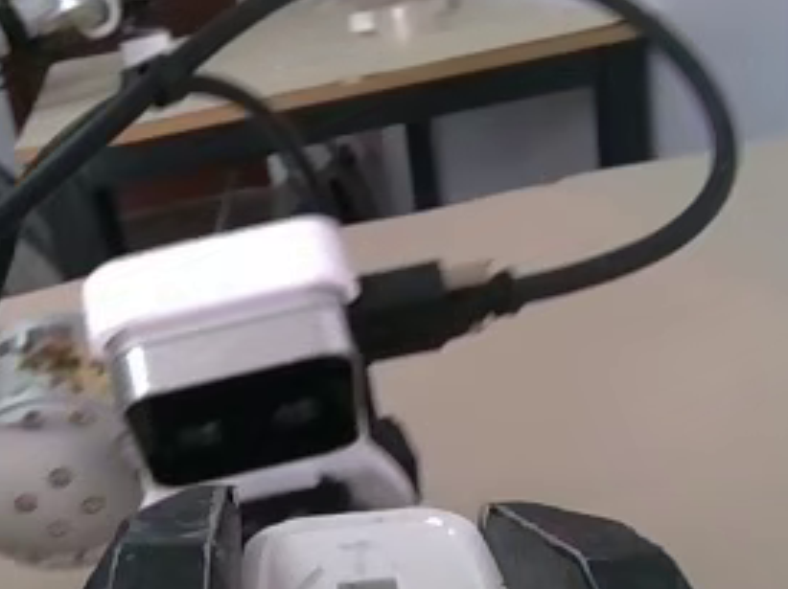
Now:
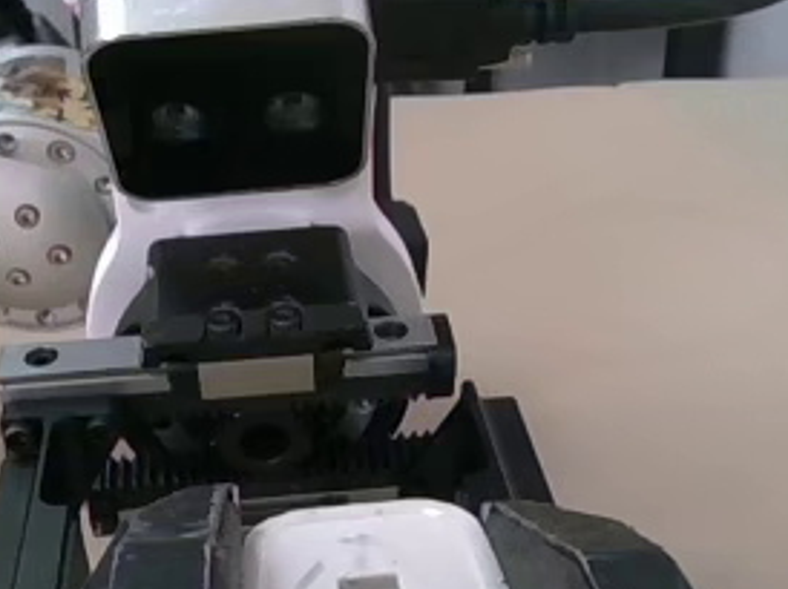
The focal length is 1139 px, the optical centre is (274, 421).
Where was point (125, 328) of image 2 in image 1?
out of view
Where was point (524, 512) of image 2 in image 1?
on the gripper
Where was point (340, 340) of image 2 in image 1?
out of view
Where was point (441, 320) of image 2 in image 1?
hidden
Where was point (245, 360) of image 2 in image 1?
out of view
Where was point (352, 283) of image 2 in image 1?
hidden
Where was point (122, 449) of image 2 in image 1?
out of view
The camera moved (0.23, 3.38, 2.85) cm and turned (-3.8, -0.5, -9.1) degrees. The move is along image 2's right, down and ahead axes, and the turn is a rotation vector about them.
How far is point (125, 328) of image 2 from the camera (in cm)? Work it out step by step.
In image 1: out of view, so can't triangulate
Depth ≈ 20.9 cm
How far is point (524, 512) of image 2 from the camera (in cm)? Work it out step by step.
In image 1: it moves with the camera, so can't triangulate
Depth ≈ 9.2 cm
